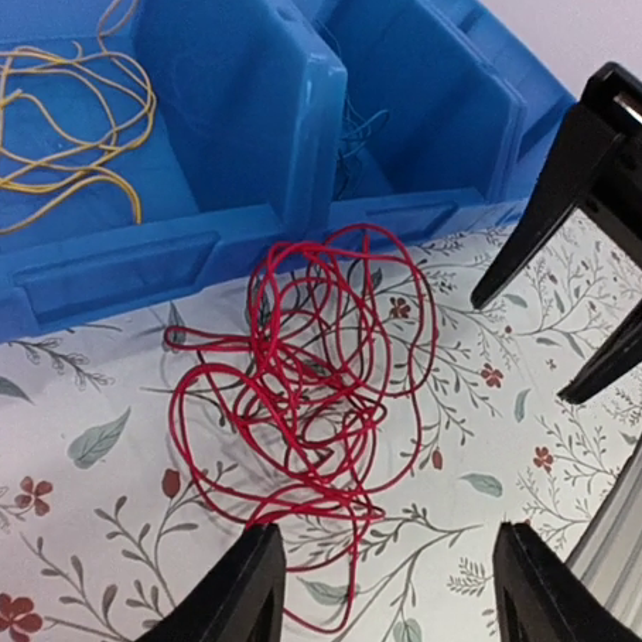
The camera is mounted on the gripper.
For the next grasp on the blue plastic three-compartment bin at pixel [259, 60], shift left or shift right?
left
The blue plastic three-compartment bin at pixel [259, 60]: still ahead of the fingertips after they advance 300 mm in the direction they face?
no
